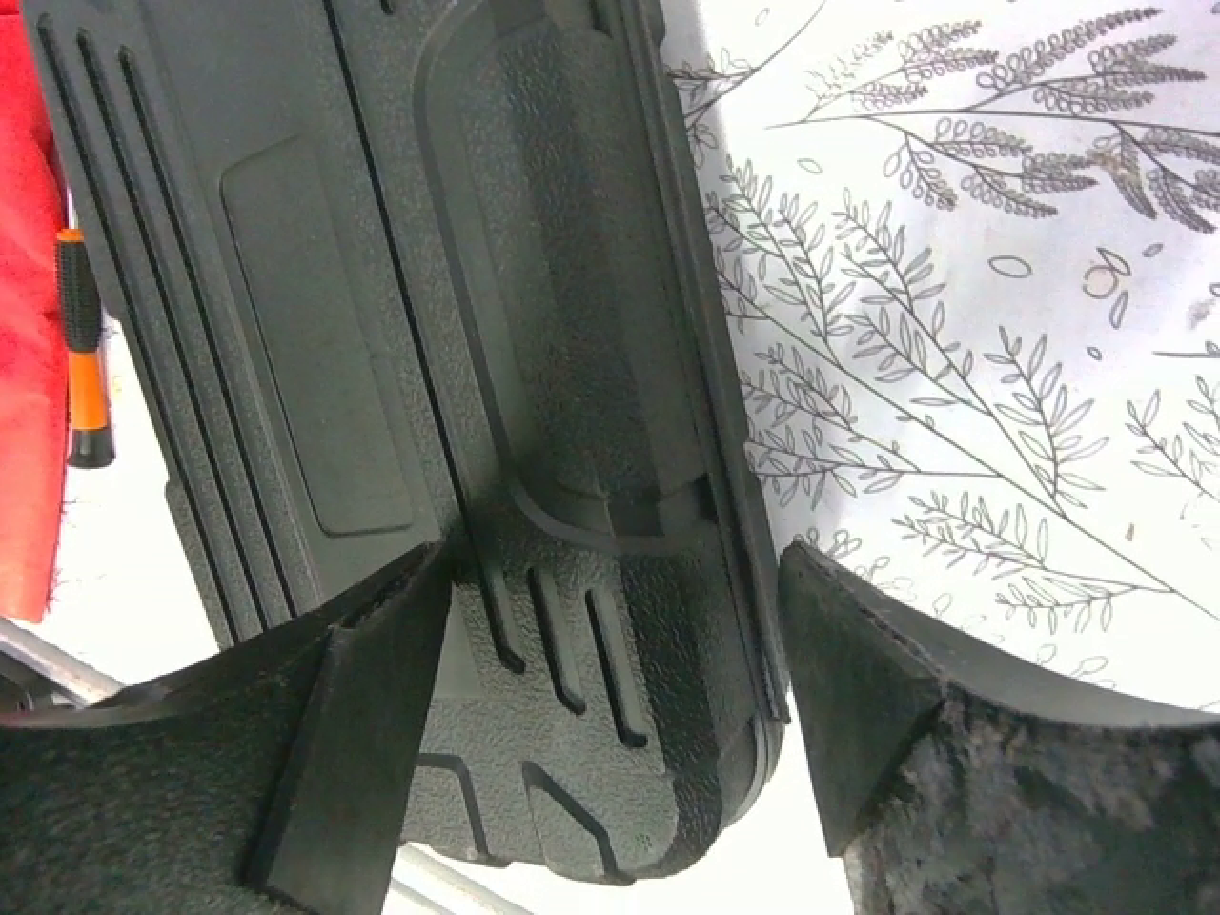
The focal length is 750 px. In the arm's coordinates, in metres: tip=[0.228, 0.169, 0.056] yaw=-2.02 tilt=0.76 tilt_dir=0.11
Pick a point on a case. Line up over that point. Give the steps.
Case: pixel (515, 382)
Spot straight below the gripper: (613, 559)
Error right in the picture ≈ -0.012 m
Error up in the picture ≈ 0.036 m
Picture right, in the arm's axes = (cos(yaw), sin(yaw)) = (cos(-2.02), sin(-2.02)) = (-0.434, -0.901)
Picture up, in the arm's axes = (-sin(yaw), cos(yaw)) = (0.901, -0.434)
Move = error right * picture right + error up * picture up = -0.012 * (-0.434, -0.901) + 0.036 * (0.901, -0.434) = (0.038, -0.005) m
Target = tip + move = (0.228, 0.169) + (0.038, -0.005) = (0.266, 0.164) m
Length of the move = sqrt(0.038^2 + (-0.005)^2) = 0.038 m
Lined up already (within 0.02 m)? 0.038 >= 0.02, so no
